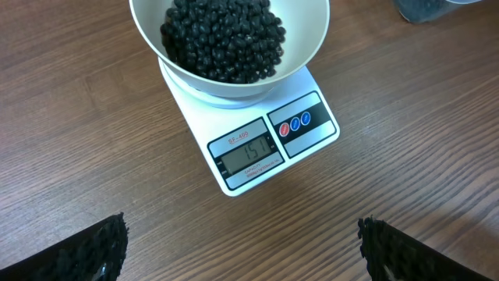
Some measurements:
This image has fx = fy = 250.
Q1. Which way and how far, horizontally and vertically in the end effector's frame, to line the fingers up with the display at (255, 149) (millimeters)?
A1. 5 millimeters to the right, then 55 millimeters down

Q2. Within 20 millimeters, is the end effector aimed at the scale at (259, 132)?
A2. no

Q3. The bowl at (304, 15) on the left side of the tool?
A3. no

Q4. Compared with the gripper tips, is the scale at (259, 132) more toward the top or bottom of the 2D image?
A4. top

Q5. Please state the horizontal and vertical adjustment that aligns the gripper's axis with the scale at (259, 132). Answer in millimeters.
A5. 9 millimeters to the right, then 40 millimeters down

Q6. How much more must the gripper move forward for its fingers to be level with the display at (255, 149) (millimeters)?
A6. 169 millimeters

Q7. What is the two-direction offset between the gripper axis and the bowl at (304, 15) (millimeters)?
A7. 54 millimeters to the right, then 74 millimeters up

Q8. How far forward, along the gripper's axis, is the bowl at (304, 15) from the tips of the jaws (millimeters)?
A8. 213 millimeters

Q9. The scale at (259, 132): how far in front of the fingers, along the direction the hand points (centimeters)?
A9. 18.0 centimeters

